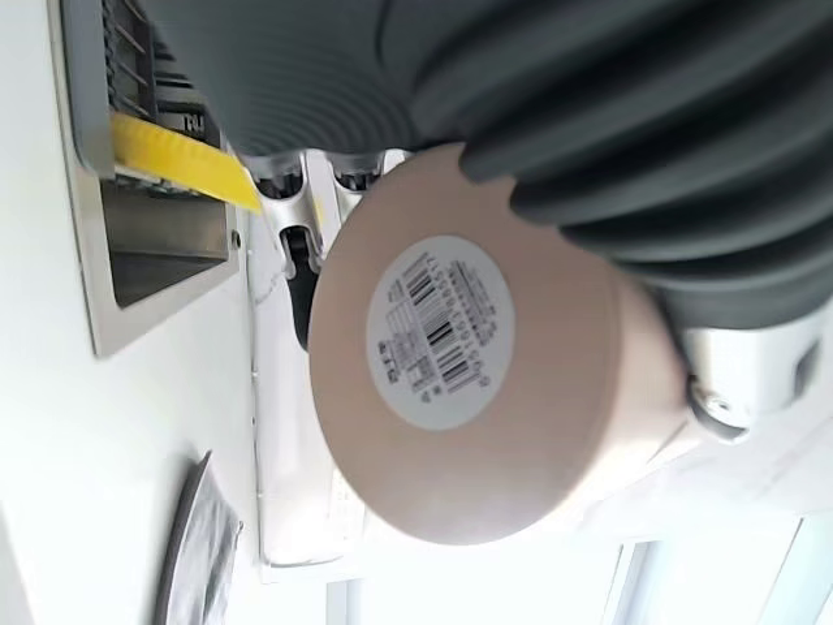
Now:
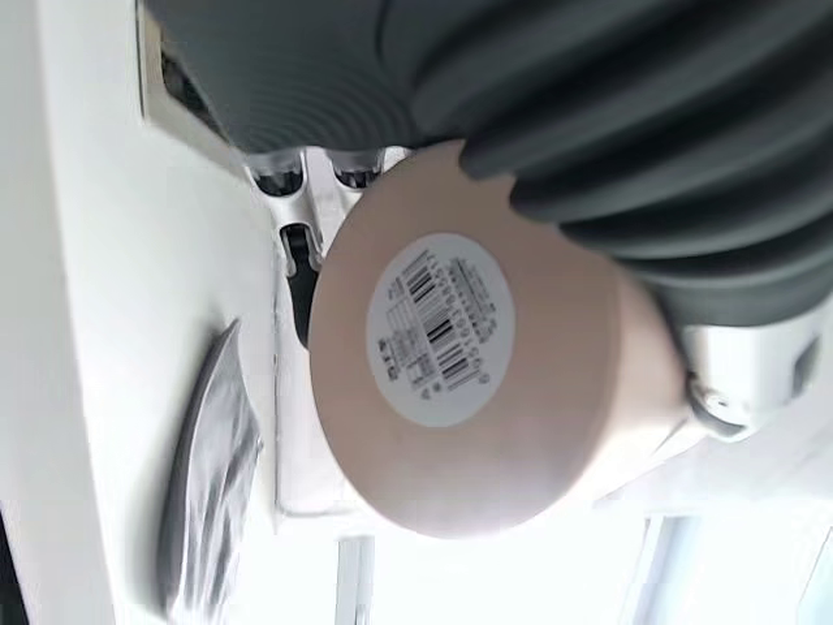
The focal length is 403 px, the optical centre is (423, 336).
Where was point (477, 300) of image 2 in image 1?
moved
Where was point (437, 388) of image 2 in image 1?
moved
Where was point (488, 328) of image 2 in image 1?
moved
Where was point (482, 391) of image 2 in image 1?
moved
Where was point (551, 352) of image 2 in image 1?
moved
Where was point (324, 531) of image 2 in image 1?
[311, 578]
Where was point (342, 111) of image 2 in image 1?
on the gripper
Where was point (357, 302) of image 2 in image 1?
moved
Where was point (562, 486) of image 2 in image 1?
moved
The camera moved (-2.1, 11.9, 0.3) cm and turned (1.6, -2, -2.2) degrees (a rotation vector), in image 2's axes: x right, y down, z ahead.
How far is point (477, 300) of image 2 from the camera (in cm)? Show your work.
Match in image 1: it moved, so can't triangulate
Estimated depth ≈ 7.7 cm
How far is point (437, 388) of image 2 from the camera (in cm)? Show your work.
Match in image 1: it moved, so can't triangulate
Estimated depth ≈ 8.4 cm
